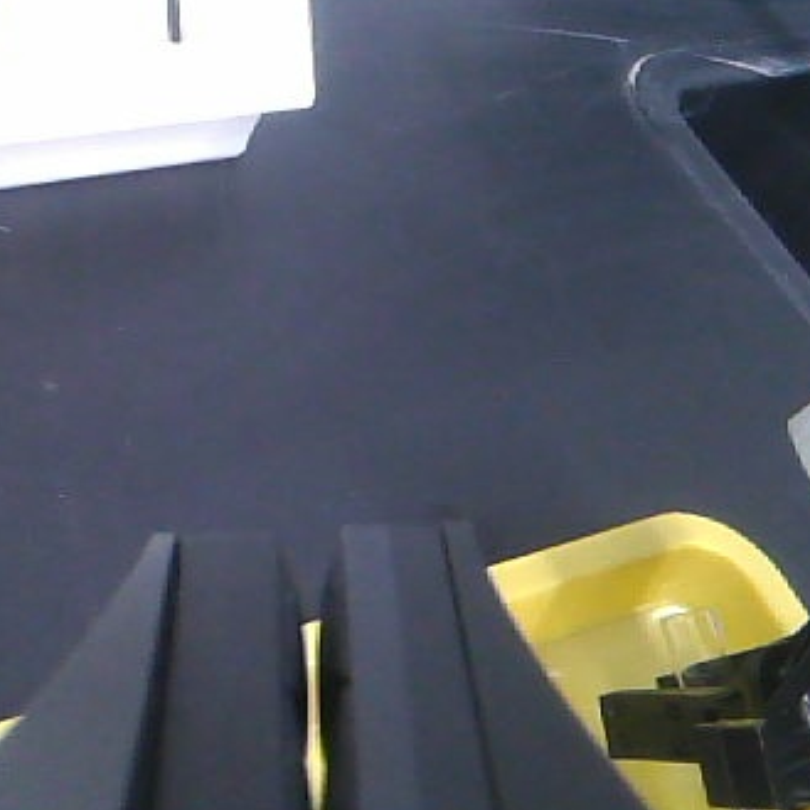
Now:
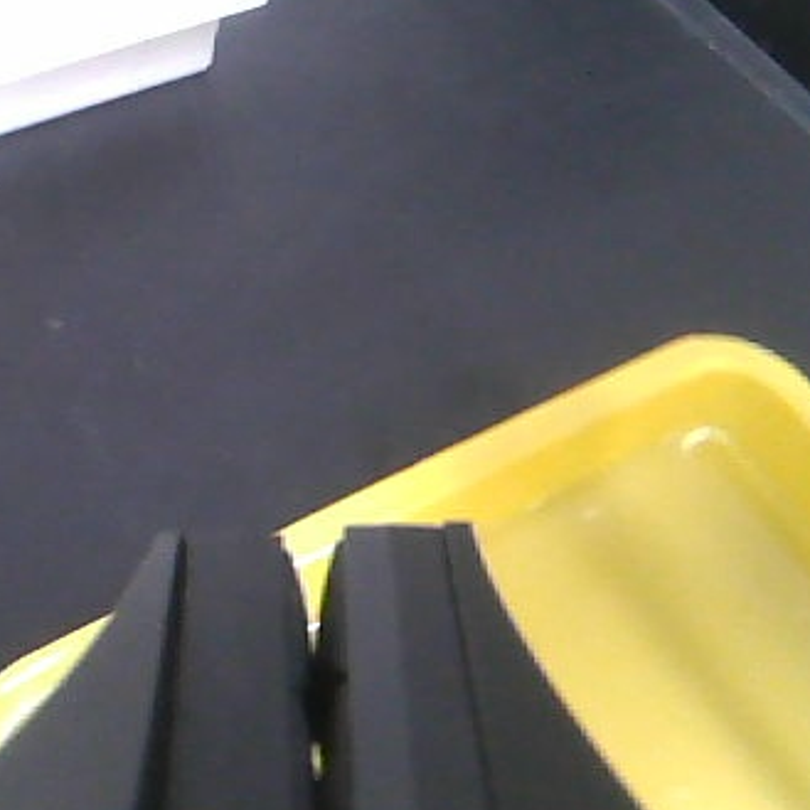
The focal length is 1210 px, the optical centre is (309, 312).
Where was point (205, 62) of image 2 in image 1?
[239, 150]
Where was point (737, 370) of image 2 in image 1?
[716, 552]
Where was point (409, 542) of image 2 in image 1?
on the gripper
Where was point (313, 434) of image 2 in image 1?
[289, 543]
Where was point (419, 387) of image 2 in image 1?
[400, 513]
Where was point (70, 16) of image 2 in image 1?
[120, 84]
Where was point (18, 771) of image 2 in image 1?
on the gripper
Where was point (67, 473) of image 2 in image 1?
[36, 543]
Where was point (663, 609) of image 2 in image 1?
hidden
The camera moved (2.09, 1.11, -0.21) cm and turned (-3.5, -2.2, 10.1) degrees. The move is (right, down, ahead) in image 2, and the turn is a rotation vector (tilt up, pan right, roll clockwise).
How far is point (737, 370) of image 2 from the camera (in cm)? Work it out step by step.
In image 1: (716, 552)
Lens distortion: small
Without the rotation = (716, 552) rotated by (3.5, 2.2, -10.1) degrees = (794, 400)
Disparity in x = 794 − 737 = 57 px
Pixels from centre = 794 − 309 = 485 px
Depth = (focal length × move right − pixels from centre × move ahead) / disparity = (1210 × 2.09 − 485 × (-0.21)) / 57 = (2528.9 − (-101.85)) / 57 = 2630.75 / 57 = 46.2 cm
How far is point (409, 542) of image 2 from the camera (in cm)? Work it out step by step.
In image 1: it moves with the camera, so can't triangulate
Depth by eye ≈ 12.1 cm
